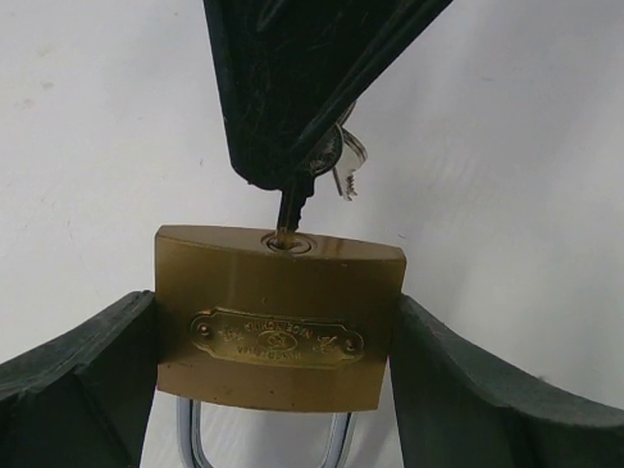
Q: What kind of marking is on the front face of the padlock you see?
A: An embossed label with lettering
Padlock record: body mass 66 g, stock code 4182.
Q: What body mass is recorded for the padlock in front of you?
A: 66 g
Q: Depth to the key at pixel (x=292, y=207), please. Answer in a sentence.
A: The z-distance from the camera to the key at pixel (x=292, y=207) is 0.135m.
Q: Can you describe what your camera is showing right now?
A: A brass-coloured padlock is held between two dark gripper fingers over a pale surface, while another dark tool holds a key in its keyhole.
Q: Find the distance between the padlock at pixel (x=278, y=327) and the key at pixel (x=292, y=207). Answer in a sentence.
A: The Euclidean distance from the padlock at pixel (x=278, y=327) to the key at pixel (x=292, y=207) measures 0.033m.
